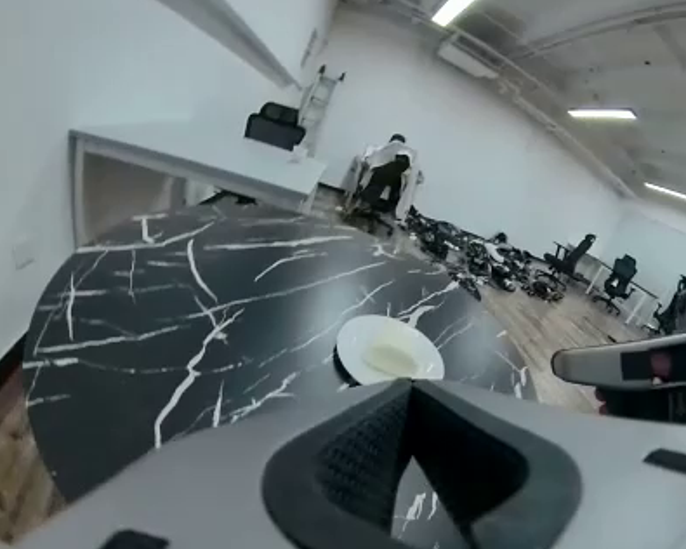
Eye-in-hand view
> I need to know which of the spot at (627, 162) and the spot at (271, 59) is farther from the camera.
the spot at (627, 162)
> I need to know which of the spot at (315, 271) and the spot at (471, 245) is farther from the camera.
the spot at (471, 245)
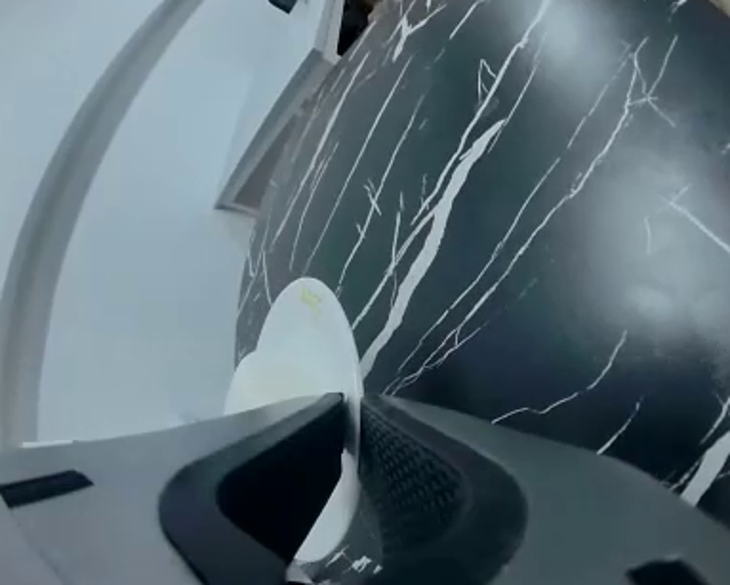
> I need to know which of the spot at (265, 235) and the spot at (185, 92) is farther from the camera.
the spot at (185, 92)
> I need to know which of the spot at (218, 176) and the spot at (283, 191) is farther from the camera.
the spot at (218, 176)
